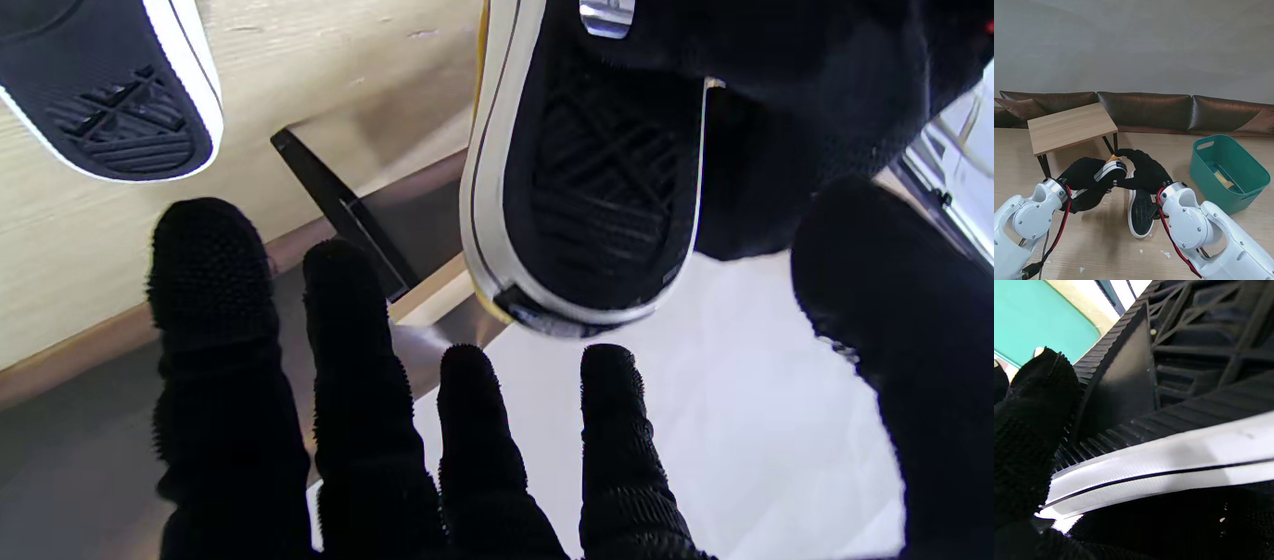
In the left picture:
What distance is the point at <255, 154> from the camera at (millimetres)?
Depth: 361 millimetres.
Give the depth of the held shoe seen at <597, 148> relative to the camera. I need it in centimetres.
Its depth is about 13.4 centimetres.
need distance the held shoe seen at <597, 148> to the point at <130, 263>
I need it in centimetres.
About 38.3 centimetres apart.
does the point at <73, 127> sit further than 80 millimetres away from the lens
yes
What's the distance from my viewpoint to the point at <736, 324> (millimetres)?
I'd say 702 millimetres.
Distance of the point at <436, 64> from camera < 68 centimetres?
yes
